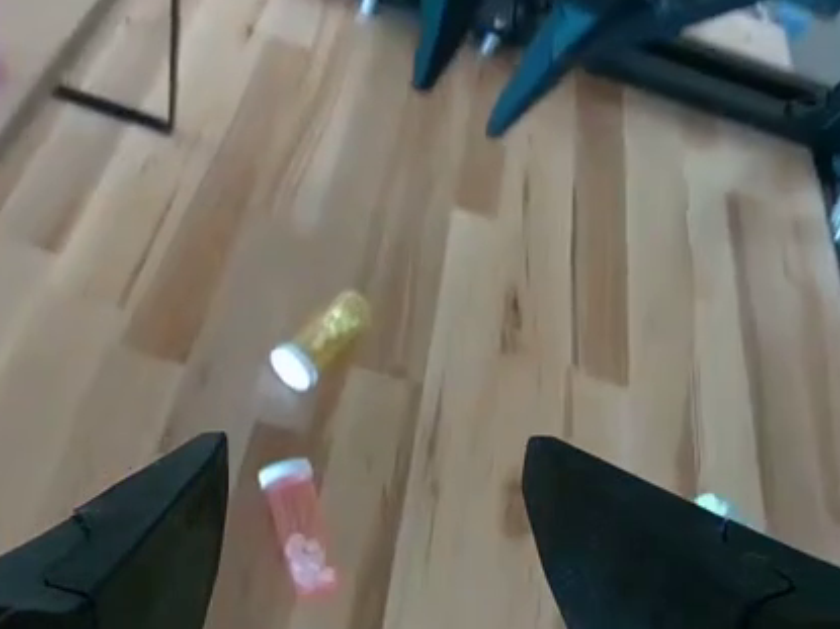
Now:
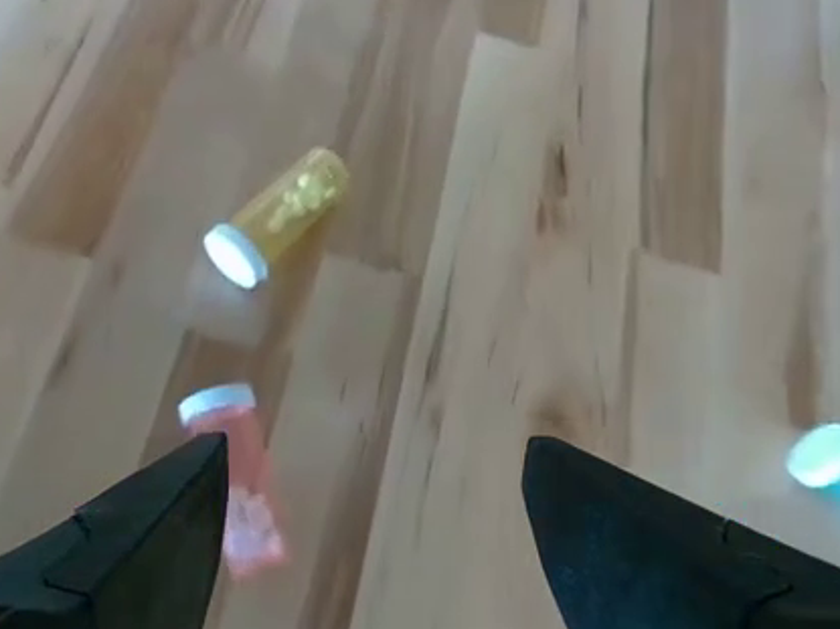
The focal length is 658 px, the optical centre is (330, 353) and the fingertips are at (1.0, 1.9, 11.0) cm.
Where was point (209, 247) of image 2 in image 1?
[274, 360]
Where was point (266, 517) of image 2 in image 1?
[320, 556]
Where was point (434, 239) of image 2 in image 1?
[429, 357]
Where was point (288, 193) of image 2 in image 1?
[326, 321]
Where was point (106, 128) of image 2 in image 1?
[191, 268]
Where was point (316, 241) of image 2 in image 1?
[346, 358]
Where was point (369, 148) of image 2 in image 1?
[382, 290]
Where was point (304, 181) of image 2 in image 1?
[338, 313]
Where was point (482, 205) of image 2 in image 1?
[462, 333]
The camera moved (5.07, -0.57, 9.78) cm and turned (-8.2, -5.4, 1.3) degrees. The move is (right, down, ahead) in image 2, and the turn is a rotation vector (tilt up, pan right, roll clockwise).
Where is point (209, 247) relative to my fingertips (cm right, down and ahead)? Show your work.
Same point in image 1: (274, 360)
Lens distortion: small
With the camera's turn undone = (274, 360) rotated by (8.2, 5.4, -1.3) degrees = (335, 266)
Shift in x = 335 − 209 = 126 px
Pixels from centre = 335 − 330 = 5 px
Depth = (focal length × move right − pixels from centre × move ahead) / shift = (658 × 5.07 − 5 × 9.78) / 126 = (3336.06 − 48.9) / 126 = 3287.16 / 126 = 26.1 cm
Right of the camera = (x − centre x) × depth / focal length = (209 − 330) × 26.1 / 658 = -4.8 cm
Down from the camera = (y − centre y) × depth / focal length = (247 − 353) × 26.1 / 658 = -4.2 cm
From the fingertips = (right, down, depth) − fingertips = (-4.8, -4.2, 26.1) − (1.0, 1.9, 11.0) = (-5.8, -6.1, 15.1) cm
If I closed now, would that point be between the fingertips? no
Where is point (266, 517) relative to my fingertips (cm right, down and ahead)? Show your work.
Same point in image 1: (320, 556)
Lens distortion: small
With the camera's turn undone = (320, 556) rotated by (8.2, 5.4, -1.3) degrees = (385, 456)
Shift in x = 385 − 266 = 119 px
Pixels from centre = 385 − 330 = 55 px
Depth = (focal length × move right − pixels from centre × move ahead) / shift = (658 × 5.07 − 55 × 9.78) / 119 = (3336.06 − 537.9) / 119 = 2798.16 / 119 = 23.5 cm
Right of the camera = (x − centre x) × depth / focal length = (266 − 330) × 23.5 / 658 = -2.3 cm
Down from the camera = (y − centre y) × depth / focal length = (517 − 353) × 23.5 / 658 = 5.9 cm
From the fingertips = (right, down, depth) − fingertips = (-2.3, 5.9, 23.5) − (1.0, 1.9, 11.0) = (-3.3, 4.0, 12.5) cm
If I closed now, would that point be between the fingertips? no
